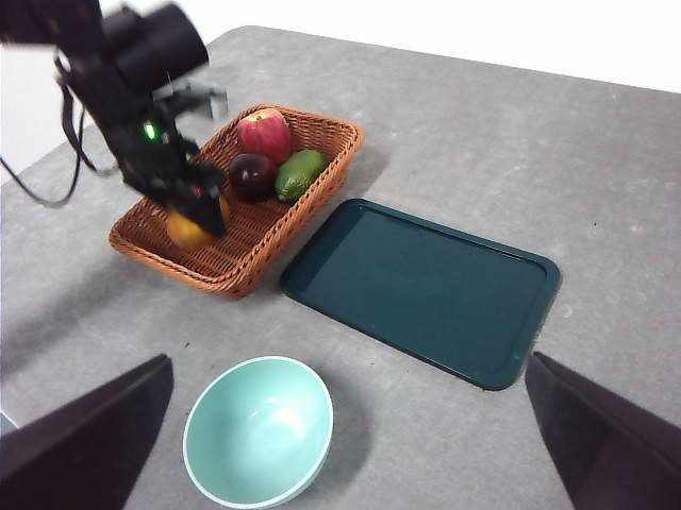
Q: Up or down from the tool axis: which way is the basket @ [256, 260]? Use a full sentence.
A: For pointing at the basket @ [256, 260], the required vertical shift in the gripper's own frame is down.
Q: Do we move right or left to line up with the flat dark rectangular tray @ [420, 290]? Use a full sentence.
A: Relative to my fingers, the flat dark rectangular tray @ [420, 290] is on my right.
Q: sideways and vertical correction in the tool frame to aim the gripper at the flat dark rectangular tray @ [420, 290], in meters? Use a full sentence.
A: To center the flat dark rectangular tray @ [420, 290] on the tool axis, the gripper moves 0.075 m right and 0.147 m down.
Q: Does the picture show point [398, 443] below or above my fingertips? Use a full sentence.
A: Point [398, 443] appears below the fingertips in the picture.
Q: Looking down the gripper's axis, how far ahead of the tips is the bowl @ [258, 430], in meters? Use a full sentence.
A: To be level with the bowl @ [258, 430], the gripper must still advance 0.236 m.
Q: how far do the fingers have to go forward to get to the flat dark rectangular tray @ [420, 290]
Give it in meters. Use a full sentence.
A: The forward offset of the flat dark rectangular tray @ [420, 290] from the gripper's fingertips along the gripper's axis is 0.351 m.
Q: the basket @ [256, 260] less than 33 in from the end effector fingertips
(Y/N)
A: Y
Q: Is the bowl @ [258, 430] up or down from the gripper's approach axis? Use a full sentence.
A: In gripper coordinates, the vertical direction toward the bowl @ [258, 430] is down.
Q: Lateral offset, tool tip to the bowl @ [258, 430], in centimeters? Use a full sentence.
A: The left/right displacement of the bowl @ [258, 430] relative to the tool tip is 8.1 cm left.
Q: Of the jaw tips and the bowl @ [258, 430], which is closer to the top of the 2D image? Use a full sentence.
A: The jaw tips are closer to the top edge than the bowl @ [258, 430].
